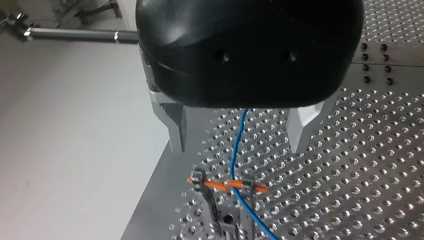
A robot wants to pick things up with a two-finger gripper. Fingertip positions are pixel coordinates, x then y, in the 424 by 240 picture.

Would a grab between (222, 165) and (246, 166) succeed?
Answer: Yes

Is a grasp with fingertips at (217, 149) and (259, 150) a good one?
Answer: Yes

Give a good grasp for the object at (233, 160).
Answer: [[228, 146], [249, 148]]

